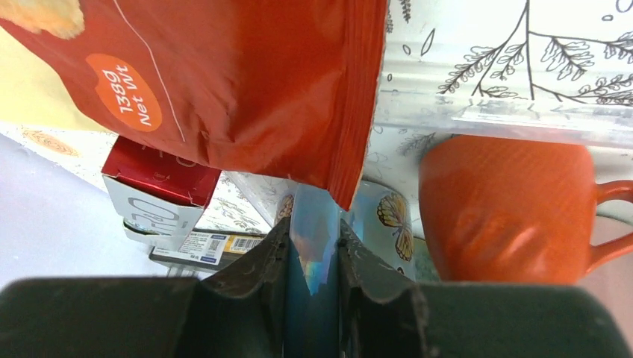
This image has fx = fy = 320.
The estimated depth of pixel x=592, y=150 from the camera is 117 mm.
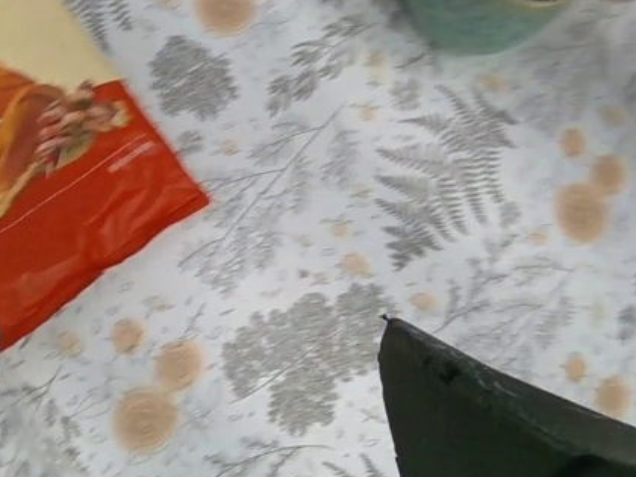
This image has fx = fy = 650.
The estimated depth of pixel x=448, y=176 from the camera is 508 mm.
